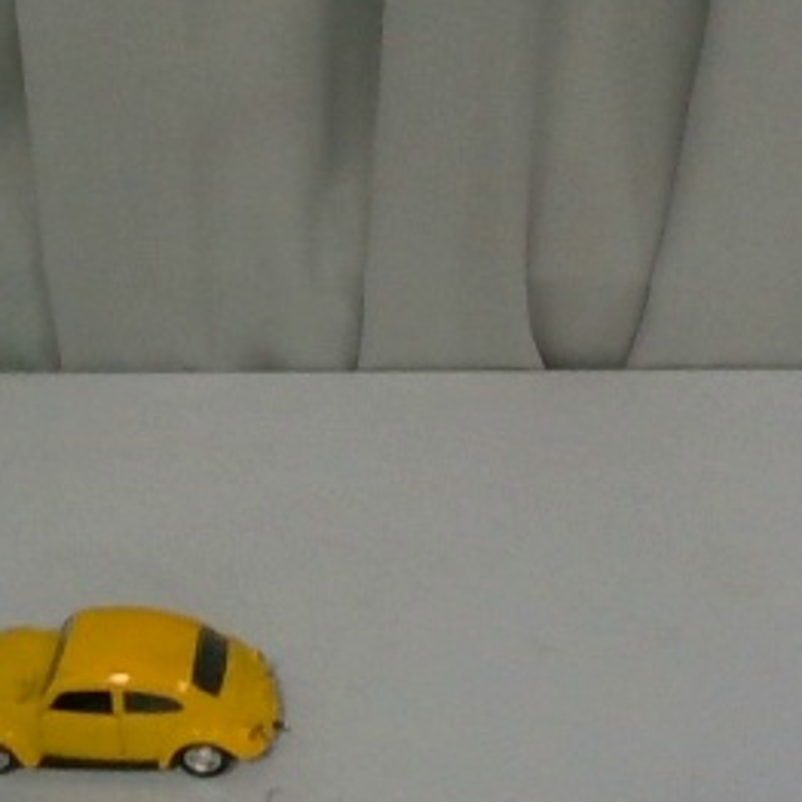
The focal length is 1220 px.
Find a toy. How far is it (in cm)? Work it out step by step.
Pixel: (130, 687)
Edges: (123, 765), (125, 609)
Size in pixels = sqrt((125 - 123)^2 + (765 - 609)^2) = 156 px
Real size ≈ 4.6 cm
Distance from the camera = focal length * real size / size in pixels = 1220 * 4.6 / 156 = 36.0 cm
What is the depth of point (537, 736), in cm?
40.9
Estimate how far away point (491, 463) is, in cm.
54.2
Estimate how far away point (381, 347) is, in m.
0.538
